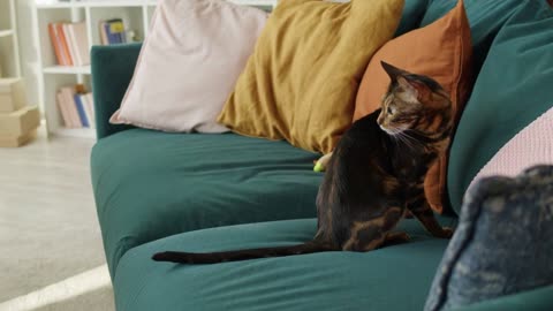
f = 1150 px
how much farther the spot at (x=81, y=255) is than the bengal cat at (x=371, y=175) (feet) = 3
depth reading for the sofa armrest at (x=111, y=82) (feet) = 10
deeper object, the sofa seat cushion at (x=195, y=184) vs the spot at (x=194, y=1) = spot at (x=194, y=1)
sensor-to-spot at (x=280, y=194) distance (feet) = 8
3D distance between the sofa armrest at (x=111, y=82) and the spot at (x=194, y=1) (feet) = 1
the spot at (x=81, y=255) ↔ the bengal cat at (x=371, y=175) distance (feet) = 4
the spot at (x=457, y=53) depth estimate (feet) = 7
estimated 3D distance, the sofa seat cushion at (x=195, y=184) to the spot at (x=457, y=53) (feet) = 2
